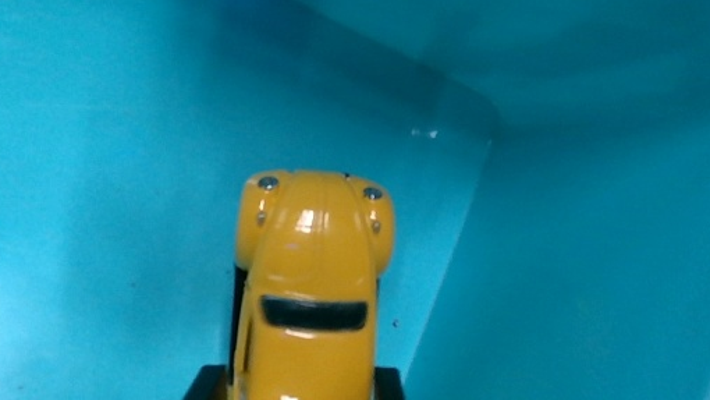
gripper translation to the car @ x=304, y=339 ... 0.1 centimeters to the right; 2.5 centimeters up; 1.7 centimeters back
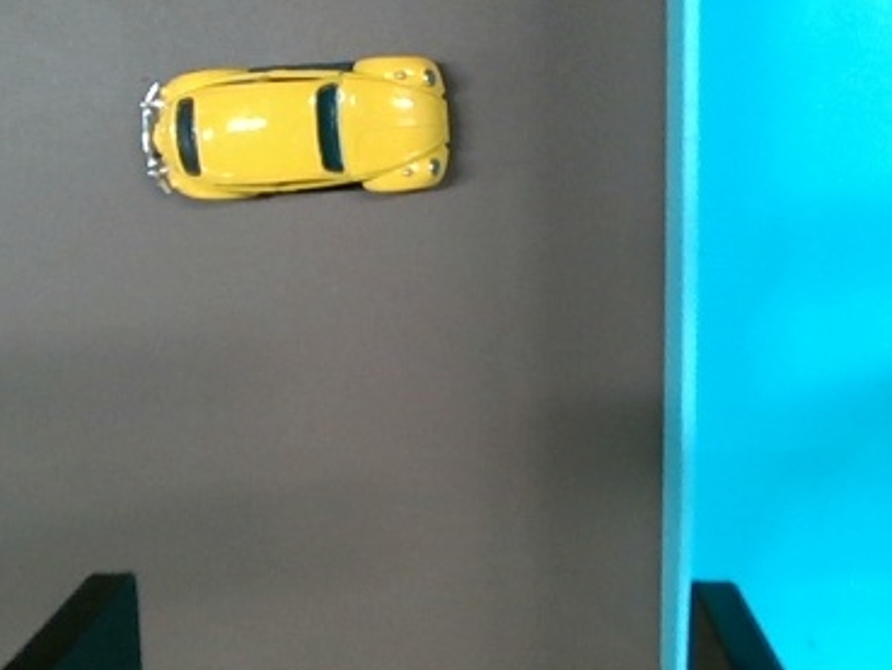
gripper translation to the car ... 5.1 centimeters to the left; 8.4 centimeters up; 16.6 centimeters forward
